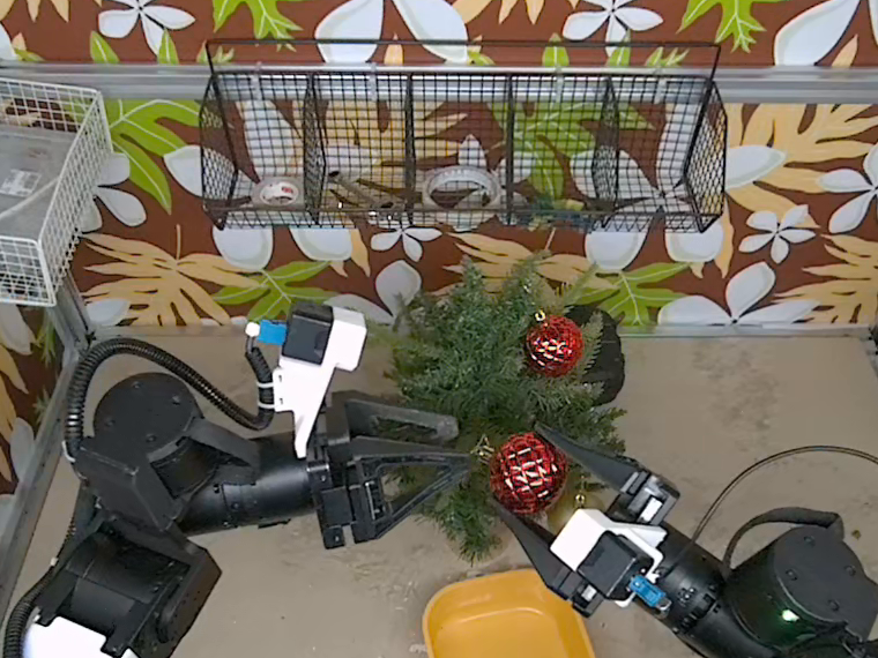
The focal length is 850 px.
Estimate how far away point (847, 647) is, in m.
0.475
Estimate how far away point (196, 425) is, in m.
0.478
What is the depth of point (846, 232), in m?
1.141
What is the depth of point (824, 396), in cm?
116.5
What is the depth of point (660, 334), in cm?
127.5
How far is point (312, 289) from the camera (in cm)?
121.2
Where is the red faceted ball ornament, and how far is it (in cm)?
(553, 346), 72.5 cm
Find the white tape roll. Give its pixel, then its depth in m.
(454, 182), 1.007 m
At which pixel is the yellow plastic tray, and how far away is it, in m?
(498, 647), 0.916 m
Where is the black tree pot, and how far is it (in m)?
(608, 363), 1.115 m
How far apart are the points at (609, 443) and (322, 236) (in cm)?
53.4
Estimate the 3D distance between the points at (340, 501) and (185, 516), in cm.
9.1
